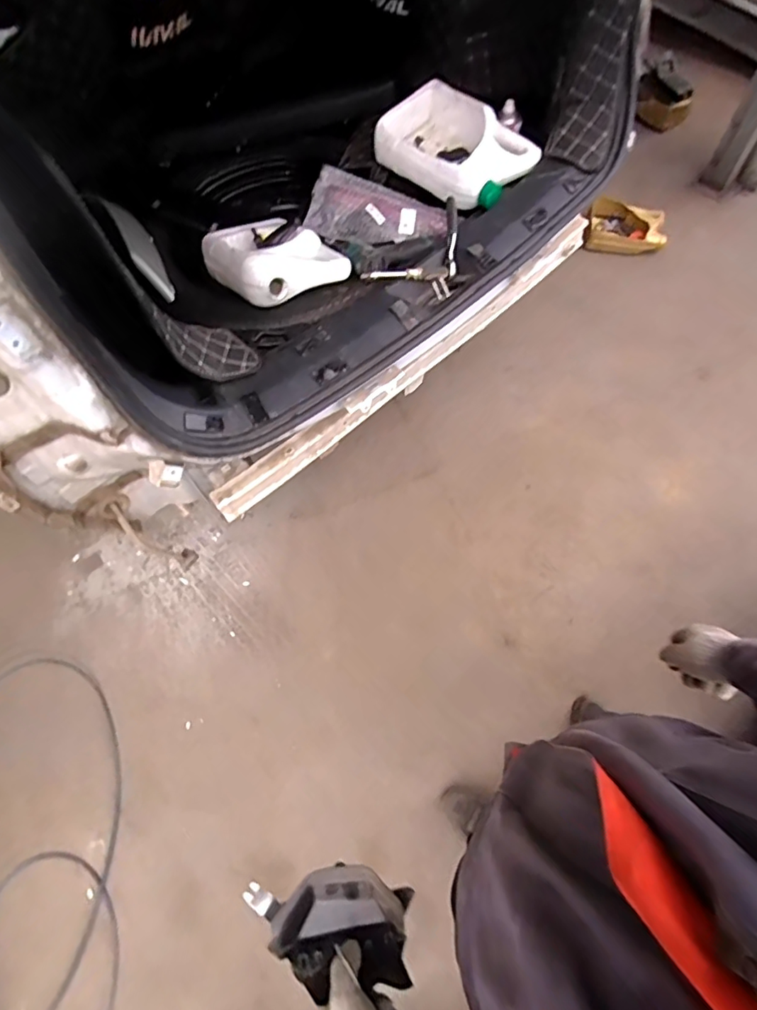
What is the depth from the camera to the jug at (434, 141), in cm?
115.2
